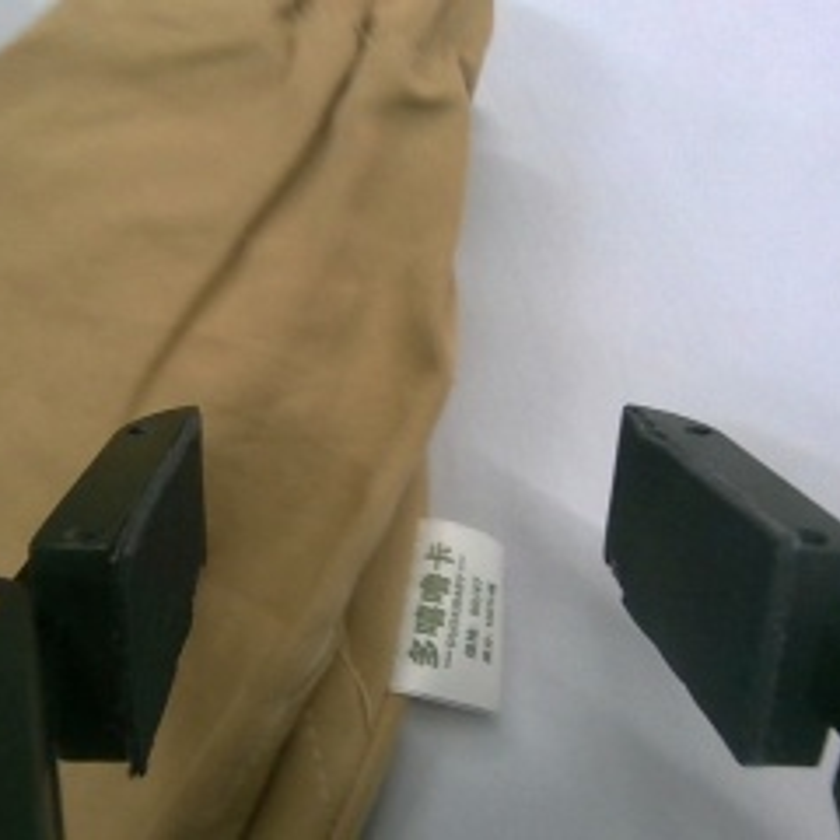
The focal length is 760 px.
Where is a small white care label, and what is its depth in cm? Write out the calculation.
Pixel: (453, 617)
Edges: (445, 702), (473, 530)
Size in pixels = √((473 − 445)² + (702 − 530)²) = 174 px
Physical size ≈ 2.7 cm
Depth = focal length × physical size / size in pixels = 760 × 2.7 / 174 = 11.8 cm
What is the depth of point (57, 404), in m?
0.138
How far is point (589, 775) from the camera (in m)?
0.108
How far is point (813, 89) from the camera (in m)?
0.155
